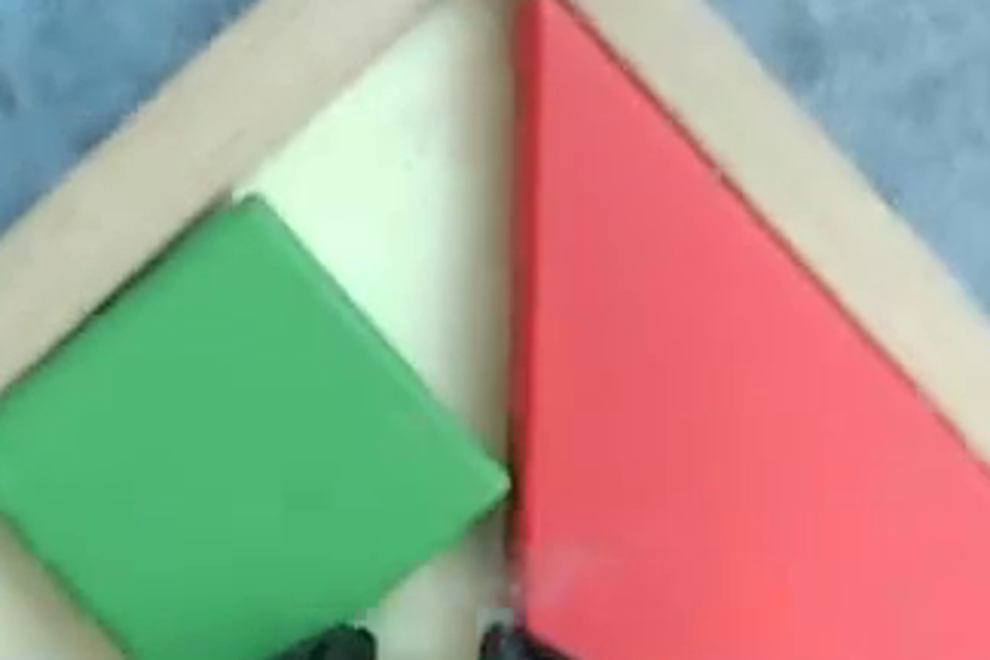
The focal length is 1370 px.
Could you tell me whether the green square would fit into a gap 2 inches wide? -> yes
Depth estimate for the green square, please. [inches] A rough figure will do. -> 5 inches
I'd like the distance from the camera to the red triangle. [inches] A rough figure will do. -> 5 inches
